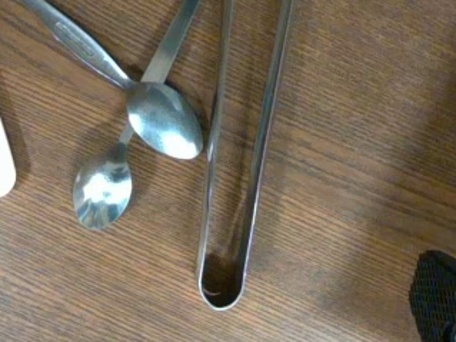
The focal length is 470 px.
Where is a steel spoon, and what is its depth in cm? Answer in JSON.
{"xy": [160, 113], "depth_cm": 22.1}
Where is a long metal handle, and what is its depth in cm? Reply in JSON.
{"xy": [69, 33], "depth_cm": 23.0}
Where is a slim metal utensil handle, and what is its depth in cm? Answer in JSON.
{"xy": [220, 299], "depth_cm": 23.0}
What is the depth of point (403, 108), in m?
0.237
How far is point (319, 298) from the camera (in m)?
0.232
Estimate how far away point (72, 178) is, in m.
0.230
